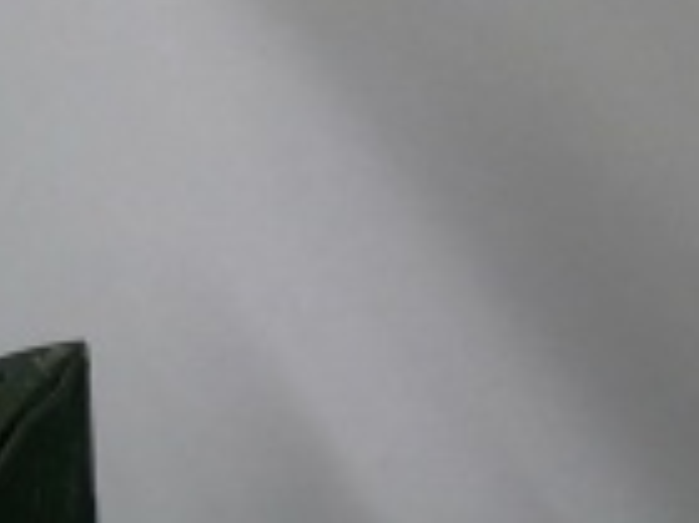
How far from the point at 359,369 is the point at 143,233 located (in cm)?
4.1

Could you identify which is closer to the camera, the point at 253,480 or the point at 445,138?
the point at 253,480

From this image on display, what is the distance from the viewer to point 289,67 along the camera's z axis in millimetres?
184

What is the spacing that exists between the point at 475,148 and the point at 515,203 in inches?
0.46

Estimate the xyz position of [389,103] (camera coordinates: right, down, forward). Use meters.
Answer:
(0.007, -0.025, 0.178)

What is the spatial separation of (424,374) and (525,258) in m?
0.024

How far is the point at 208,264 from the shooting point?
0.546ft

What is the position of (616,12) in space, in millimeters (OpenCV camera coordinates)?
(44, -41, 184)

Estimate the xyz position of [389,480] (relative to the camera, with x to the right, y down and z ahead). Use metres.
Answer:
(0.006, 0.030, 0.147)

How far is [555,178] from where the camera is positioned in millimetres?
168

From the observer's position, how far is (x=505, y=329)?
0.514 feet

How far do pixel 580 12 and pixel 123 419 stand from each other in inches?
3.92

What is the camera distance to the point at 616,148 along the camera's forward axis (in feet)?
0.559

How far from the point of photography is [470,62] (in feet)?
0.593

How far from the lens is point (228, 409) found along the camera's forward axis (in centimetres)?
15.4

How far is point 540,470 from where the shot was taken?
0.146 metres

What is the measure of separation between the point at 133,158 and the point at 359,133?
0.120 ft

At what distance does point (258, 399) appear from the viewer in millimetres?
154

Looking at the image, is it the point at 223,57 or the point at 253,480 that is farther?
the point at 223,57

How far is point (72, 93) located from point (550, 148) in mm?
80
